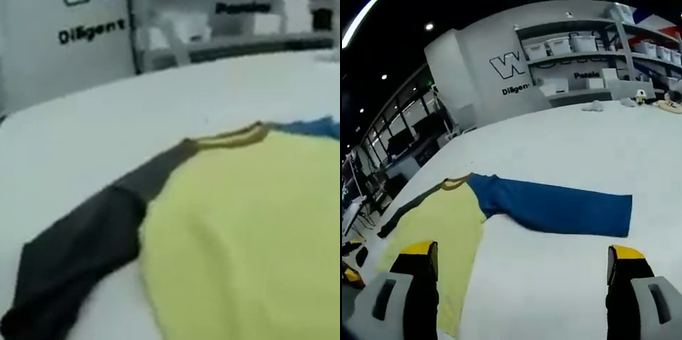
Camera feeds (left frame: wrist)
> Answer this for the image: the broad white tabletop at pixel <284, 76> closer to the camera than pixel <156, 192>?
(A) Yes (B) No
B
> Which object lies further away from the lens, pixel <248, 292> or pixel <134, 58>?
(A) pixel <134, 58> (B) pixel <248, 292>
A
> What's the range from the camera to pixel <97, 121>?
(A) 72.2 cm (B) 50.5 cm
A
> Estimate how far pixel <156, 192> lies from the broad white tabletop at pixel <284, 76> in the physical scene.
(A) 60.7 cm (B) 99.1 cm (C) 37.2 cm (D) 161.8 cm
A
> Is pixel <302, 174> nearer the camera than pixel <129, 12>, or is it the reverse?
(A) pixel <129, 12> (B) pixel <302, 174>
B
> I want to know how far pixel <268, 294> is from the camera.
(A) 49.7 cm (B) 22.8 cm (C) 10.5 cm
B
